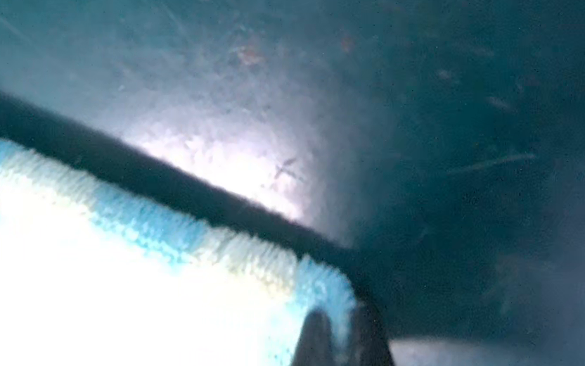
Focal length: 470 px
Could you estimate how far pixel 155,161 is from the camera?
9.8 centimeters
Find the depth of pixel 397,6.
7.1 centimeters
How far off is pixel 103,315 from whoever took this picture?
10.8 centimeters
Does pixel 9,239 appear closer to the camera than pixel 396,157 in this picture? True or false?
false
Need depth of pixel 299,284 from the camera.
9.7 centimeters
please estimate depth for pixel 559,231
8.2 centimeters
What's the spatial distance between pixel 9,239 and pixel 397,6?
9.0 centimeters
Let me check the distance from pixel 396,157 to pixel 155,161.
4.8 centimeters
